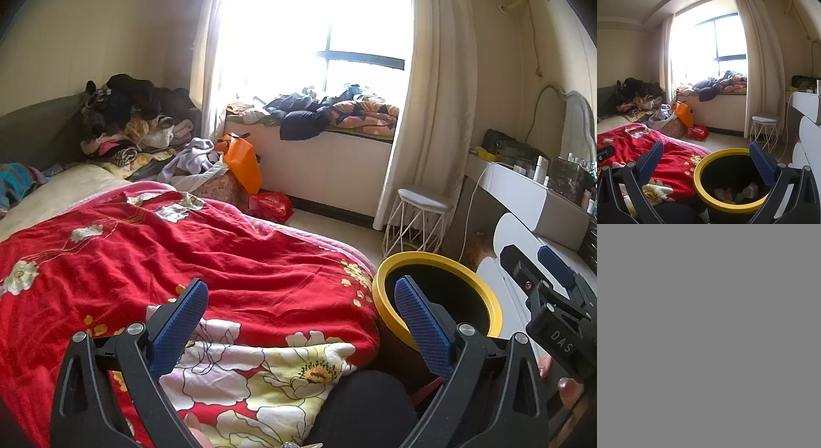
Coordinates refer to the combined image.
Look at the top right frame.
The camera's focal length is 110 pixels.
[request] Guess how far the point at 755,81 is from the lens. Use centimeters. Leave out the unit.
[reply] 116
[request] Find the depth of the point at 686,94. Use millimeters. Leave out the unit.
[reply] 1926
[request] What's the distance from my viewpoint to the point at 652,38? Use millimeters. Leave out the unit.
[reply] 2244
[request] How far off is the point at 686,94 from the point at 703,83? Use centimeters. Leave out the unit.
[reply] 39
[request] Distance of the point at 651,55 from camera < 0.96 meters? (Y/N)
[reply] N
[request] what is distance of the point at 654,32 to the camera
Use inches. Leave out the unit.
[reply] 85
